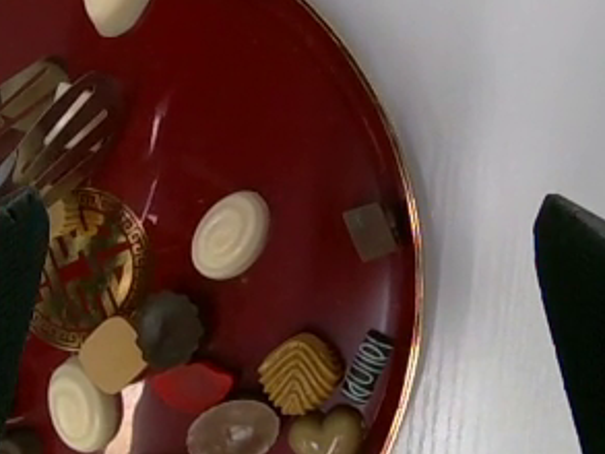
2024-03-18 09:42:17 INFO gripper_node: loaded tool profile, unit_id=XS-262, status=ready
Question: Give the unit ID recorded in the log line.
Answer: XS-262

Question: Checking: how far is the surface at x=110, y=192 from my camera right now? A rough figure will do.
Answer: 35cm

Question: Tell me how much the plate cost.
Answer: Can't tell from the photo.

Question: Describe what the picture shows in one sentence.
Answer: A shiny dark-red plate with a gold rim and gold emblem holds assorted chocolate-like pieces and a fork-like utensil on a pale surface, with dark gripper fingers at the edges.

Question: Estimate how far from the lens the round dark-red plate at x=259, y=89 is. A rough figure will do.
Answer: 33cm

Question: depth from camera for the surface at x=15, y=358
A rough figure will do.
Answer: 14cm

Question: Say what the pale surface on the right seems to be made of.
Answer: Possibly white-painted or laminated wood.

